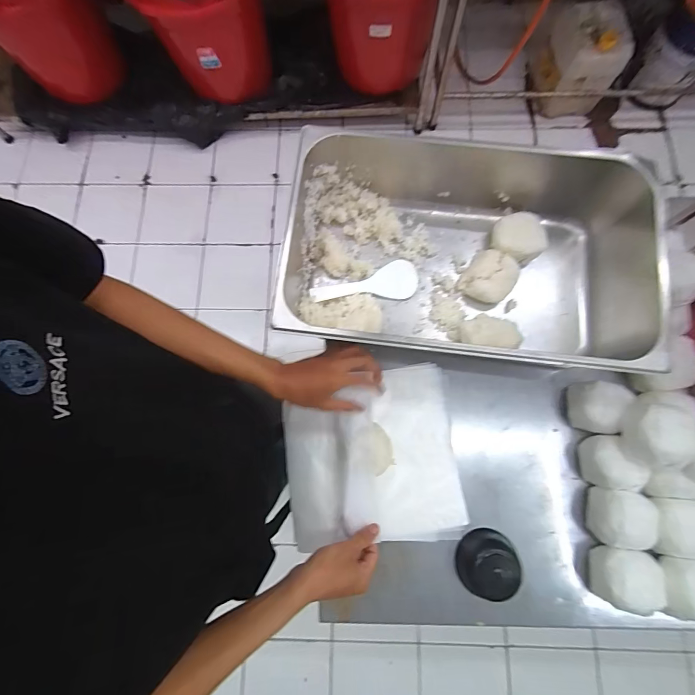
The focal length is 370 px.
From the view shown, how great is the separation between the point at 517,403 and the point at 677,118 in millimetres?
2053

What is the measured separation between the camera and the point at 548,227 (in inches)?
26.01

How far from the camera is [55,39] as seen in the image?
4.708ft

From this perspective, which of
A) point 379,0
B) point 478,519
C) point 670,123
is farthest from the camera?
point 670,123

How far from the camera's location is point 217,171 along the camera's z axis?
1.696m

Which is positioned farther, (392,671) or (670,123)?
(670,123)

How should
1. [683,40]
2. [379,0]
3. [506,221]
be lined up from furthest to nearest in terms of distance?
[683,40]
[379,0]
[506,221]

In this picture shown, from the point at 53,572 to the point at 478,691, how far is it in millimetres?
1460

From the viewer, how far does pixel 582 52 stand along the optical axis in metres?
1.429

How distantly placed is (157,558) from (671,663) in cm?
179.7

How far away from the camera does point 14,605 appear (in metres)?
0.350

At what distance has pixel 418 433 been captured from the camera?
597mm

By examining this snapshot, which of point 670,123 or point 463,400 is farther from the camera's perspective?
point 670,123

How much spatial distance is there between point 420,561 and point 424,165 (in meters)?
0.613

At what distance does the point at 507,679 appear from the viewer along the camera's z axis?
4.010 feet

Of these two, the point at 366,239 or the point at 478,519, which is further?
the point at 366,239

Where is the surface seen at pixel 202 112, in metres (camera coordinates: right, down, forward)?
(-0.642, -1.040, 1.617)

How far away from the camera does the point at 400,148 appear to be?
0.561 metres

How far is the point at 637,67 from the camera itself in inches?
64.21

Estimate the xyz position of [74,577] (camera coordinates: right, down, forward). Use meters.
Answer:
(-0.285, 0.240, 0.381)

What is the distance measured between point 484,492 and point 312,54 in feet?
5.928

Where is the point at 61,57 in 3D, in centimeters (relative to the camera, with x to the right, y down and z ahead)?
(-117.5, -119.2, 150.1)

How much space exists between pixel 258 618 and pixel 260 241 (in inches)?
57.57
